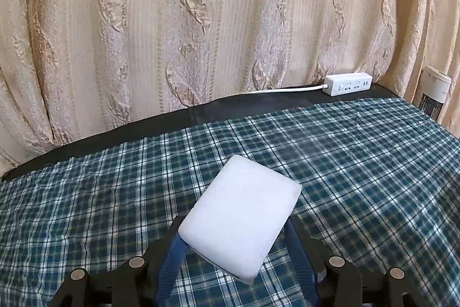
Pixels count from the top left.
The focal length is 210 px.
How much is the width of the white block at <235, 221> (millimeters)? 44 mm.
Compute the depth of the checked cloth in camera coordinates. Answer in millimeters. 268 mm.
